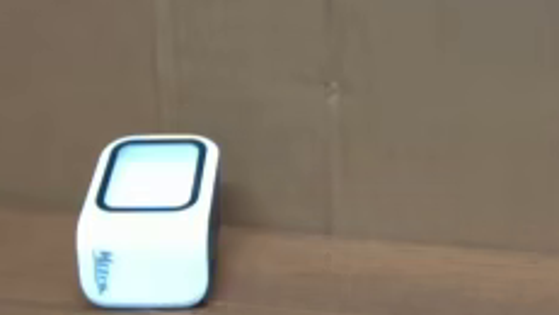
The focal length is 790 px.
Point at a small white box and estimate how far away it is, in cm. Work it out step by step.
Location: (151, 199)
Edge pixels: (81, 221), (216, 221)
Apparent size = 216 - 81 = 135 px
Actual size ~ 9.2 cm
Distance from the camera = focal length * actual size / apparent size = 790 * 9.2 / 135 = 53.8 cm
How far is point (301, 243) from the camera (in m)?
0.642
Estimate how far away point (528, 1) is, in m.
0.547
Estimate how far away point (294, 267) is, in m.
0.603
